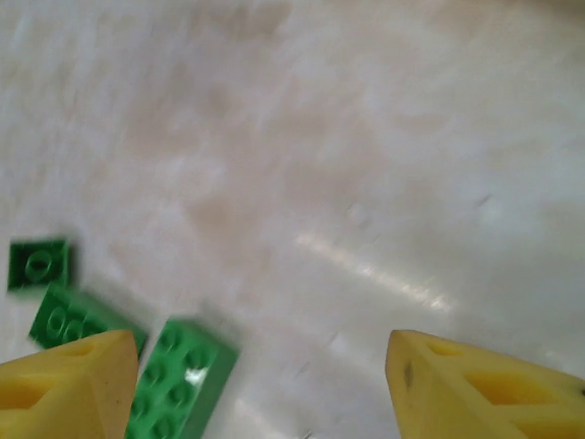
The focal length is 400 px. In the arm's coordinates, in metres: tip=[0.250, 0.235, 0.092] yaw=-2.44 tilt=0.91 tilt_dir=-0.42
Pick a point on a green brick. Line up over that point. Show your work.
Green brick: at (183, 378)
Spot straight below the gripper: (357, 346)
Offset right in the image ≈ -0.071 m
Offset up in the image ≈ -0.013 m
Image right, in the arm's axes = (cos(yaw), sin(yaw)) = (cos(-2.44), sin(-2.44)) = (-0.764, -0.645)
Image up, in the arm's axes = (-sin(yaw), cos(yaw)) = (0.645, -0.764)
Move = offset right × image right + offset up × image up = -0.071 × (-0.764, -0.645) + (-0.013) × (0.645, -0.764) = (0.046, 0.056) m
Target = tip + move = (0.250, 0.235) + (0.046, 0.056) = (0.296, 0.291) m
Length of the move = √(0.046² + 0.056²) = 0.072 m
Lined up already (within 0.02 m)? 0.072 ≥ 0.02, so no
